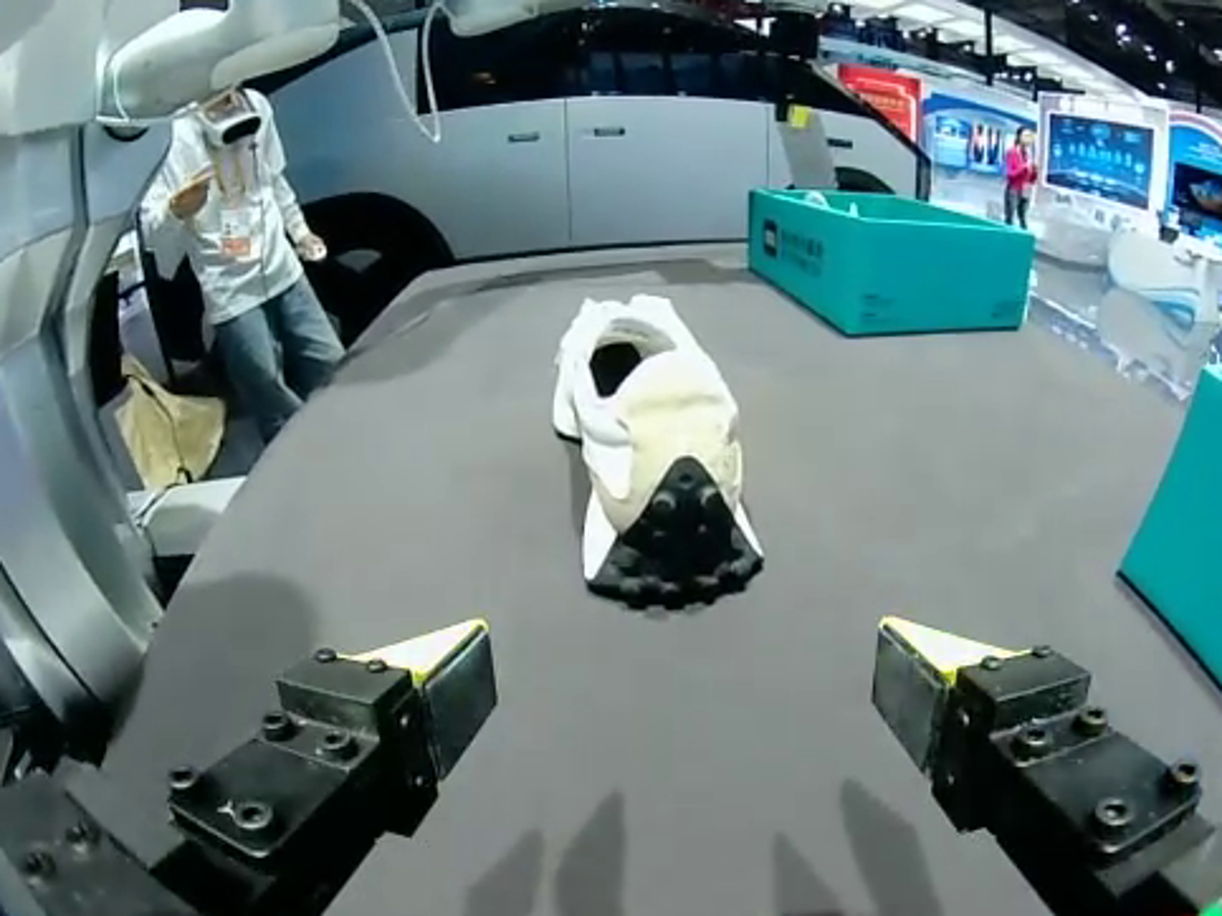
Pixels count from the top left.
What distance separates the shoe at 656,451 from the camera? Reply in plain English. Looking through the camera, the shoe at 656,451 is about 22.2 cm away.
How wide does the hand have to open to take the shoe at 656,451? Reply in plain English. In reality, the shoe at 656,451 is 7.6 cm wide.
